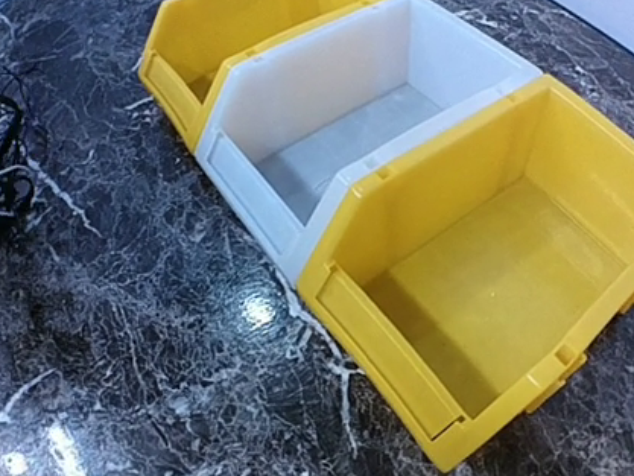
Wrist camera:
[request] What's the 3D distance point <117, 353> to point <520, 221>, in mm? Number only.
[reply] 256
[request] Looking at this photo, is point <280, 110> or point <117, 353> farther from where the picture was taken?
[reply] point <280, 110>
[request] From where the camera is, is point <64, 174> the more distant one compared to point <34, 306>? Reply YES or NO.
[reply] YES
[request] How far is point <520, 221> from where the picture was taken, in mm? Number only.
[reply] 303
[request] What's the camera's distance to point <187, 105>, in mm? Number only.
[reply] 340
